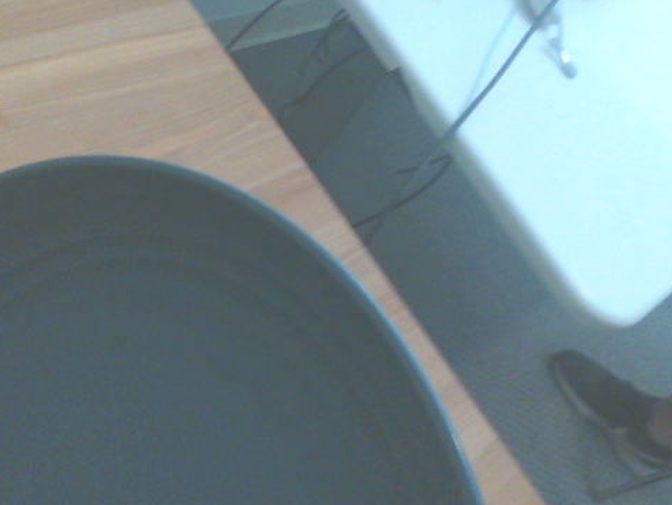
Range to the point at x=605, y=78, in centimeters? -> 83.2 centimeters.
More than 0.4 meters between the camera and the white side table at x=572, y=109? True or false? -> true
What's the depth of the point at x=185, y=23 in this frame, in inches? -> 24.8 inches from the camera.
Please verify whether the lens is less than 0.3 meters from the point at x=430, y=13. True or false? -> false
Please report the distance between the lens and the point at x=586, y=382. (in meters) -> Maybe 1.661 meters.
